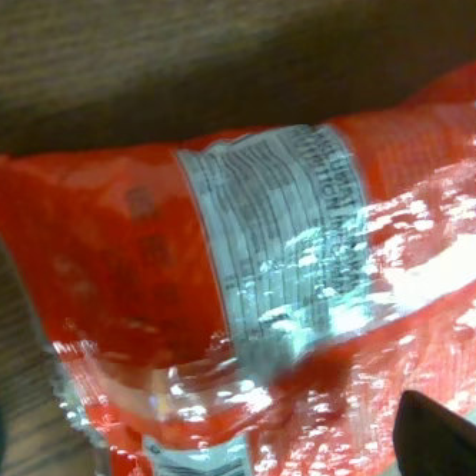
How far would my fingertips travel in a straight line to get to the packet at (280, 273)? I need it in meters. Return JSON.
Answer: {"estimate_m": 0.038}
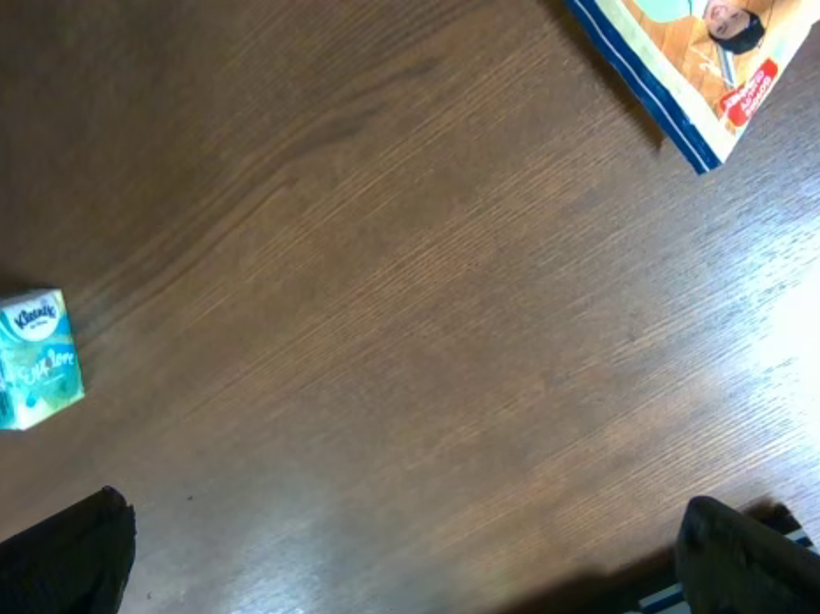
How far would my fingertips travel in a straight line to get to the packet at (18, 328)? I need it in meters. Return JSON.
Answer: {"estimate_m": 0.324}
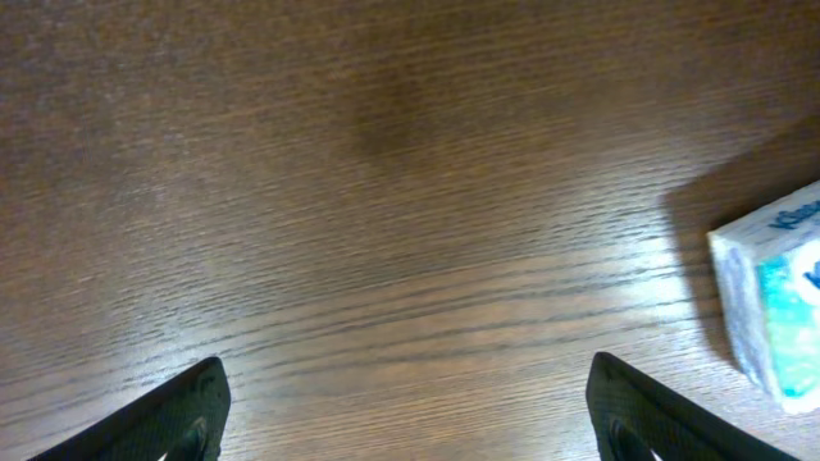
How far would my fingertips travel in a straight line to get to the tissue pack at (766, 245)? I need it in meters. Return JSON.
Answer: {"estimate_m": 0.118}
